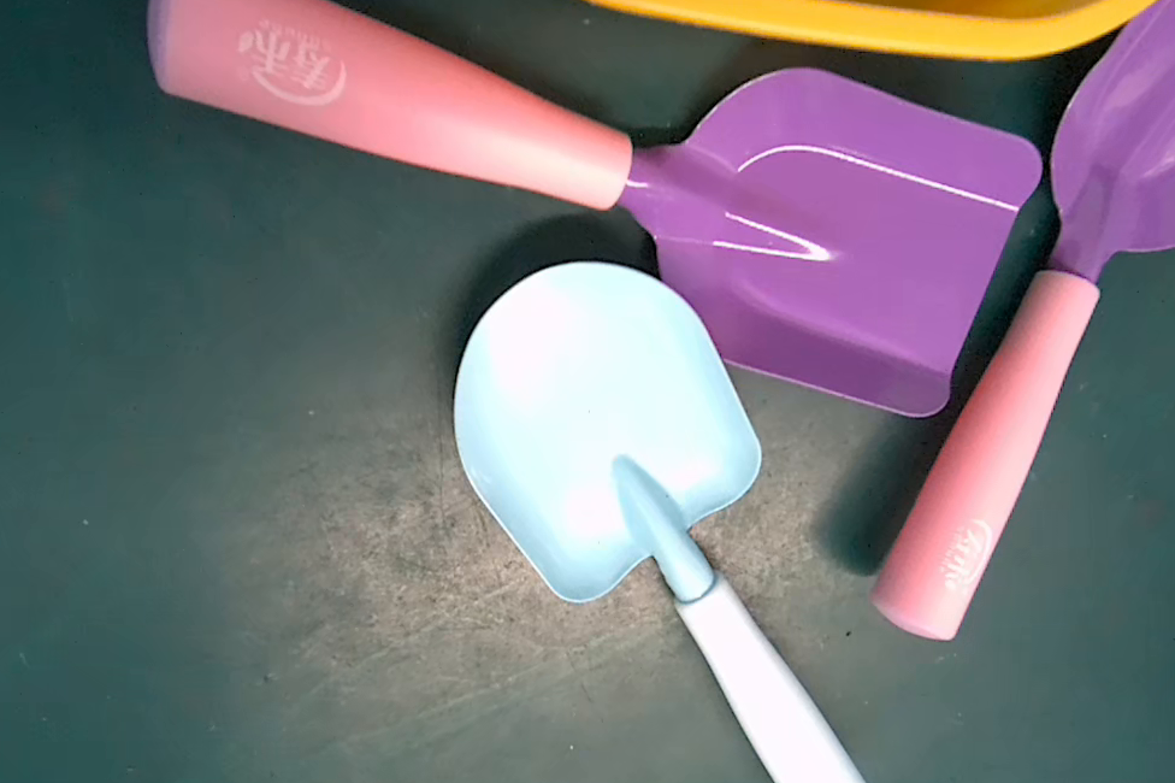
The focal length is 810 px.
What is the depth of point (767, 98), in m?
0.199
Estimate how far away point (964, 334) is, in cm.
22.3
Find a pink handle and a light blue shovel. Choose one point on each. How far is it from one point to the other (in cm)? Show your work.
Pink handle: pixel (260, 48), depth: about 15.9 cm
Light blue shovel: pixel (606, 435), depth: about 22.3 cm
Gap across the image: about 10.0 cm
Depth gap = 22.3 - 15.9 = 6.4 cm
Straight-line distance = sqrt(gap across the image^2 + depth gap^2) = sqrt(10.0^2 + 6.4^2) = 11.9 cm
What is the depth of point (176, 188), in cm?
19.1
